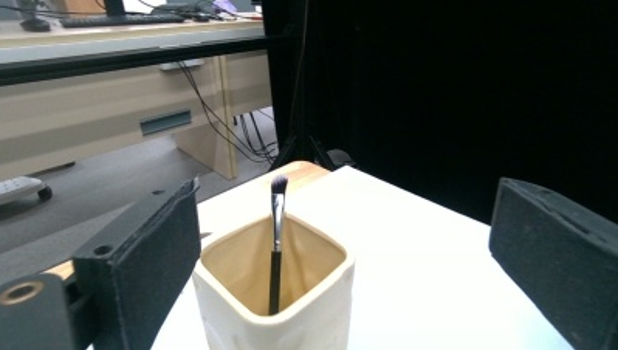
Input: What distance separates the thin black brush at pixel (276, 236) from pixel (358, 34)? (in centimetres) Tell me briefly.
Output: I get 119.5 cm.
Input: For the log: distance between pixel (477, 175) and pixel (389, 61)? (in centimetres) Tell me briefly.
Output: approx 49.5 cm
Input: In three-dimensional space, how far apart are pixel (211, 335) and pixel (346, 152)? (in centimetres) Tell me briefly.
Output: Around 136.0 cm.
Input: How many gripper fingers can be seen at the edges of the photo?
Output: Two gripper fingers.
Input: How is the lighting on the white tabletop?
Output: The tabletop is brightly lit and looks washed out.
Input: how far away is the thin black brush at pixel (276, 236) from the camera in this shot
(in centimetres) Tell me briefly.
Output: It's 23.4 cm away.
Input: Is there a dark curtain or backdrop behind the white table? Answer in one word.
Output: Yes
